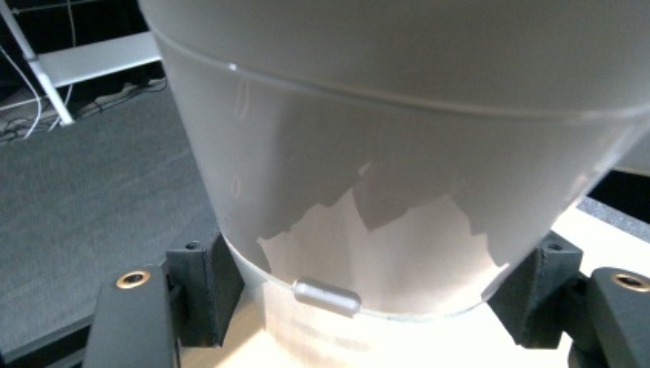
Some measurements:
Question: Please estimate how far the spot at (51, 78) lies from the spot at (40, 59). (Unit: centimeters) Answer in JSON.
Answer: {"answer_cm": 8.8}

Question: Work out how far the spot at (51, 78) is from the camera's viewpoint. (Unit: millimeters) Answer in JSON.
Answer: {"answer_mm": 1493}

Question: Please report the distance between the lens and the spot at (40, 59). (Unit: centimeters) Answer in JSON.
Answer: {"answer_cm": 143.7}

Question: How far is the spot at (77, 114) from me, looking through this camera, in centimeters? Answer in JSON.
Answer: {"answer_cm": 171.7}

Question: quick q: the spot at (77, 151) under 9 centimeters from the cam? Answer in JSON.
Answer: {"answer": false}

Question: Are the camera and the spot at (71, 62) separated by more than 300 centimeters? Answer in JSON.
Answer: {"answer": false}

